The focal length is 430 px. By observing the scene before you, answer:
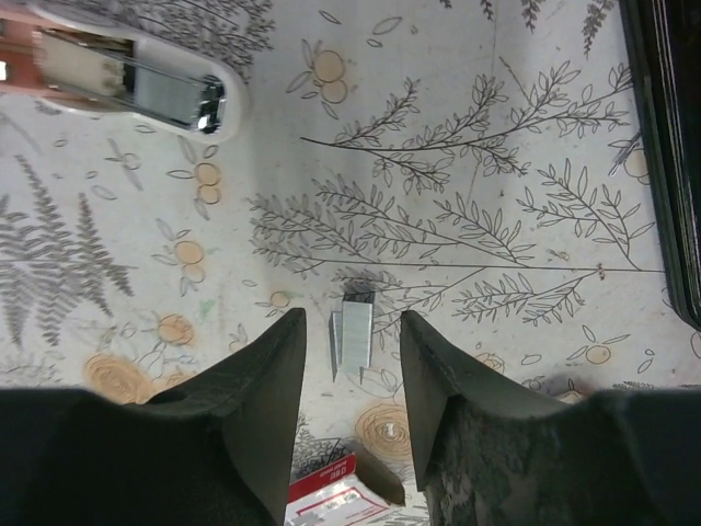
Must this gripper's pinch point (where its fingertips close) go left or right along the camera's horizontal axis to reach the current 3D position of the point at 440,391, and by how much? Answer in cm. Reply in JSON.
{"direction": "right", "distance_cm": 1.7}

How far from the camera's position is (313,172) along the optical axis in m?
0.156

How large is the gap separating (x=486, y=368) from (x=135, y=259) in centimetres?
15.8

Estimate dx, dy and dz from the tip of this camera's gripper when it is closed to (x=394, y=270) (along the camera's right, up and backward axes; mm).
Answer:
(17, 18, -19)

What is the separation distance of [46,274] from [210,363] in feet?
0.285

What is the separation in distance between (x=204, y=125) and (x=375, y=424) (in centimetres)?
15.3

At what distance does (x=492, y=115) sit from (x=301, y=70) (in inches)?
2.52

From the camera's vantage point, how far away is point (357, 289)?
0.176 metres

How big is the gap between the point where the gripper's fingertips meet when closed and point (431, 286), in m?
0.039

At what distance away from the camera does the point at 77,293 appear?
20.1 cm

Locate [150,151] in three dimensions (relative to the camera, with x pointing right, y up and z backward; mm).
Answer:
(-78, 44, -162)

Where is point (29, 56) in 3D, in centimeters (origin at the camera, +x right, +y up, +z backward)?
(-9.8, 6.4, -12.8)

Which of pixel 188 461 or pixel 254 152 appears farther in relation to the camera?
pixel 254 152

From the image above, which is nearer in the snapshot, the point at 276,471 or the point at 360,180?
the point at 276,471

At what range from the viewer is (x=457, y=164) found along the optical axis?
0.147 meters

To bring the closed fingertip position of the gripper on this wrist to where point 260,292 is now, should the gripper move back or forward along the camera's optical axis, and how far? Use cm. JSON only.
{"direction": "forward", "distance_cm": 3.4}

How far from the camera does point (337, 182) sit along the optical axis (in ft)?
0.513

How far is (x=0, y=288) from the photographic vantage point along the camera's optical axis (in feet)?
0.682

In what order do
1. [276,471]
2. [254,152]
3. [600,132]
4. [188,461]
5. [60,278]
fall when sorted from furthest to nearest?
[60,278] > [254,152] > [600,132] > [276,471] > [188,461]

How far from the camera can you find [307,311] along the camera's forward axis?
0.185 meters

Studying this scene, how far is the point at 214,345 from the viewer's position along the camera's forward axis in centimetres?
20.2

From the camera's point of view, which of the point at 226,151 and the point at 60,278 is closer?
the point at 226,151

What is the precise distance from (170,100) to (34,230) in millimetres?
106

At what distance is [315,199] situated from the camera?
0.161 metres

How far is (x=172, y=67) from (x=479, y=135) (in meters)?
0.102

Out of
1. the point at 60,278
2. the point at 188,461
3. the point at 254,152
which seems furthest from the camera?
the point at 60,278

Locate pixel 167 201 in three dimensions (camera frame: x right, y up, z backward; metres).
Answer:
(-0.075, 0.027, -0.171)
